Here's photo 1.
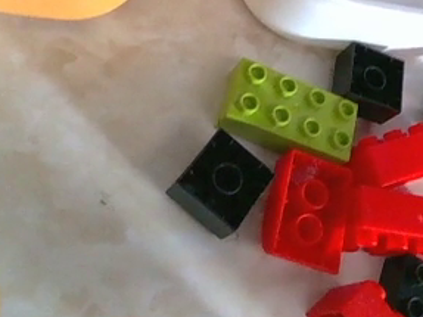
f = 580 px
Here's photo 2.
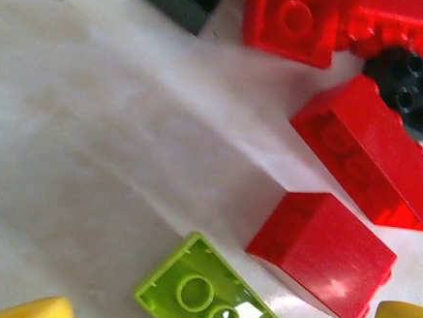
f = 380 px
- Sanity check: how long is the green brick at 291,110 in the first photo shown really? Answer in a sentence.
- Taking its longest dimension, the green brick at 291,110 in the first photo shown measures about 0.065 m.
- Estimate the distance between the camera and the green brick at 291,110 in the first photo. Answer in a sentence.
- The estimated depth of the green brick at 291,110 in the first photo from the camera is 0.272 m.
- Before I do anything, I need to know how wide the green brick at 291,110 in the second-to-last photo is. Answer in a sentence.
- The green brick at 291,110 in the second-to-last photo measures 0.034 m across.
